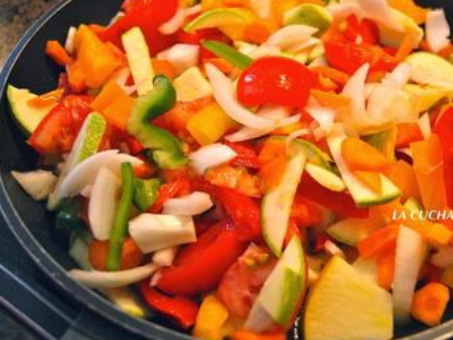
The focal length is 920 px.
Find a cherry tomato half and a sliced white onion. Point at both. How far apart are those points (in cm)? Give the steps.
Cherry tomato half: pixel (275, 82), depth ≈ 44.5 cm
Sliced white onion: pixel (406, 272), depth ≈ 41.1 cm
Difference in the image plane ≈ 10.5 cm
Depth difference = 44.5 - 41.1 = 3.4 cm
Straight-line distance = sqrt(difference in the image plane^2 + depth difference^2) = sqrt(10.5^2 + 3.4^2) = 11.0 cm
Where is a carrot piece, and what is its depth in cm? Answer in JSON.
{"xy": [429, 171], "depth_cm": 42.8}
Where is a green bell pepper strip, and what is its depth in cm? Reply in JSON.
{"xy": [121, 218], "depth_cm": 41.3}
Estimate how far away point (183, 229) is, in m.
0.414
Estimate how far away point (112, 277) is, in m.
0.408
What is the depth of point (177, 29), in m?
0.501
